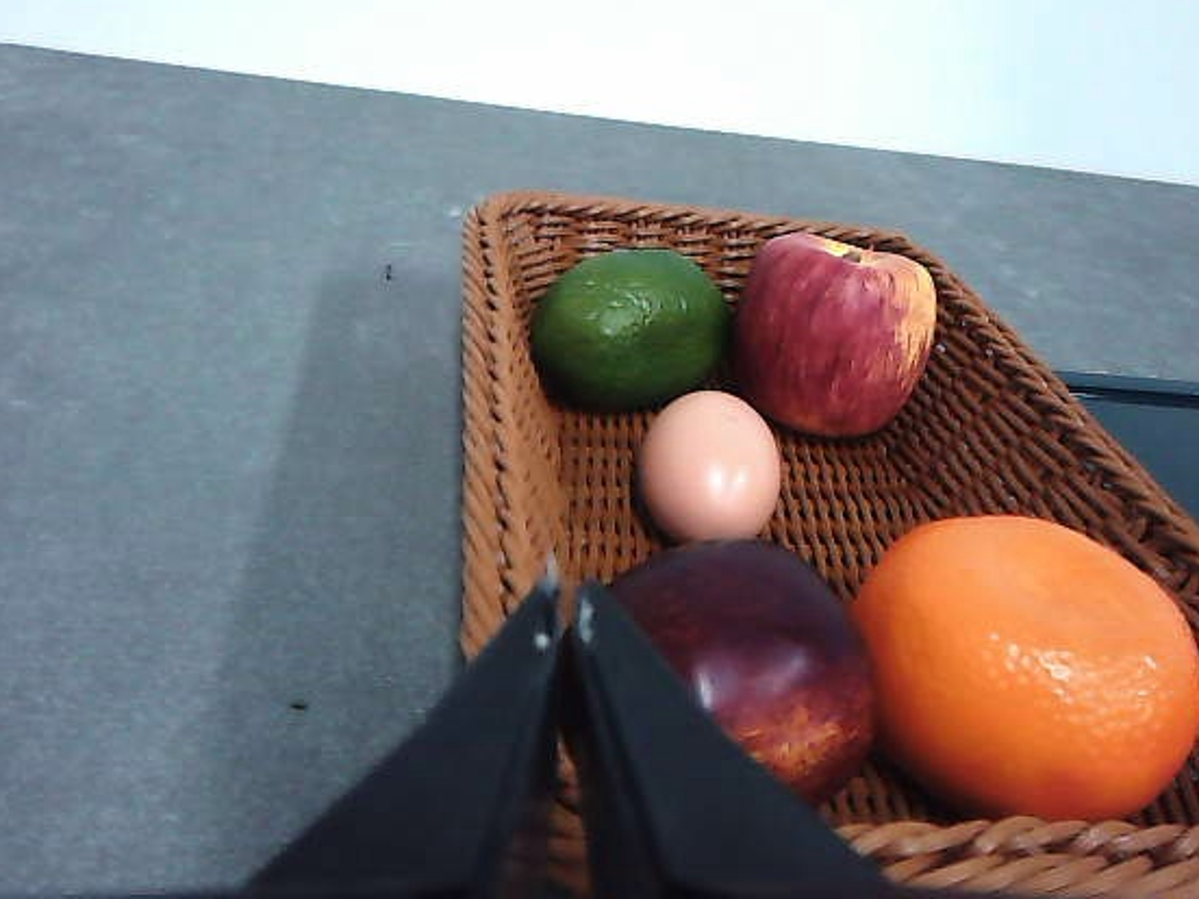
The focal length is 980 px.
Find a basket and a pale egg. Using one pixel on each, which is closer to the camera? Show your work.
Basket: pixel (507, 446), depth ~ 25.1 cm
Pale egg: pixel (711, 467), depth ~ 29.1 cm
Comparison: 25.1 < 29.1
Answer: basket
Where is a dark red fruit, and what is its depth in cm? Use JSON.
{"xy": [765, 659], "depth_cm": 19.8}
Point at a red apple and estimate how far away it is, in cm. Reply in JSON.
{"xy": [835, 333], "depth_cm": 33.8}
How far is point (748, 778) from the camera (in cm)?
8.2
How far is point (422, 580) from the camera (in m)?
0.30
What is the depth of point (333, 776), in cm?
23.8
